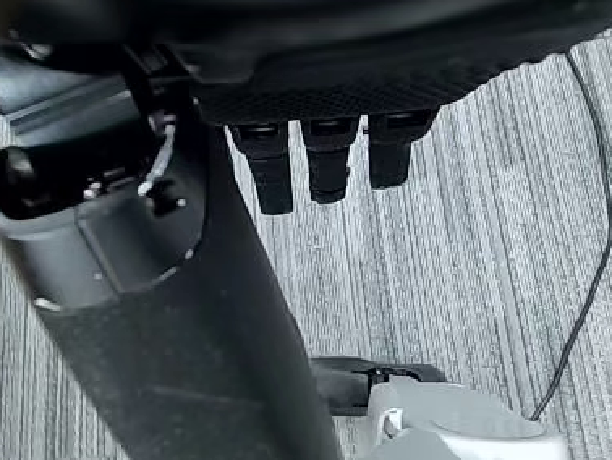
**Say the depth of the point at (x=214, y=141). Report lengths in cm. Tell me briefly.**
The point at (x=214, y=141) sits 7.8 cm from the camera.

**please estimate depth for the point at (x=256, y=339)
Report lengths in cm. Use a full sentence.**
In camera coordinates, the point at (x=256, y=339) has a depth of 8.4 cm.

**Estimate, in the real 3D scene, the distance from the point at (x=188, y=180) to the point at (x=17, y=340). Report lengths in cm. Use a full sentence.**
The Euclidean distance from the point at (x=188, y=180) to the point at (x=17, y=340) measures 69.4 cm.

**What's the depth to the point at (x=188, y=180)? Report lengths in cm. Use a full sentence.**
From the look of it, the point at (x=188, y=180) is 7.1 cm from the camera.

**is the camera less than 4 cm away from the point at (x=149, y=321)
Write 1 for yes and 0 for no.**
0

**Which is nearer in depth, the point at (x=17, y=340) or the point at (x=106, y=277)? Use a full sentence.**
Between the point at (x=17, y=340) and the point at (x=106, y=277), the one closer to the camera is the point at (x=106, y=277).

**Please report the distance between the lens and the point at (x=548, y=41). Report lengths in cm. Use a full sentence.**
From where the picture was taken, the point at (x=548, y=41) is about 6.3 cm away.

